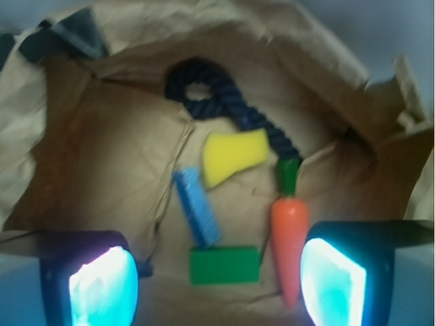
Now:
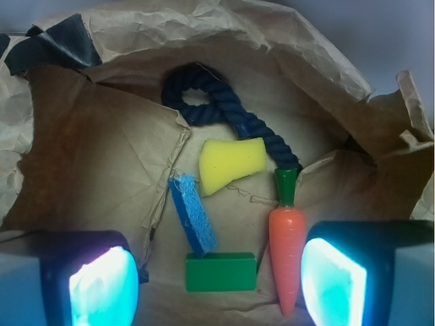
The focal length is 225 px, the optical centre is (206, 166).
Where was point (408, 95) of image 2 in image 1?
[404, 79]
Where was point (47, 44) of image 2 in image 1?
[59, 35]
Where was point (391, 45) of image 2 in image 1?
[388, 40]
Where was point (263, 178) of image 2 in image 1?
[265, 170]
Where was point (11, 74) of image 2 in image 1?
[23, 64]
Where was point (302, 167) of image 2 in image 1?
[303, 158]
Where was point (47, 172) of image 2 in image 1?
[52, 167]
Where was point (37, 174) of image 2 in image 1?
[43, 168]
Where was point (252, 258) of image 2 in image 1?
[255, 250]
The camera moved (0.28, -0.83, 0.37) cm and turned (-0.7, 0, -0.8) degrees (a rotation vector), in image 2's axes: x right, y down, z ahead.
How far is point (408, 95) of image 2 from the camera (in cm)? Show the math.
Match in image 1: (404, 79)
Lens distortion: too large to triangulate
Depth by eye ~ 8.8 cm
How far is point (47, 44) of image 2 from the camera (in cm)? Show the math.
Match in image 1: (59, 35)
Lens distortion: too large to triangulate
Depth by eye ~ 8.5 cm
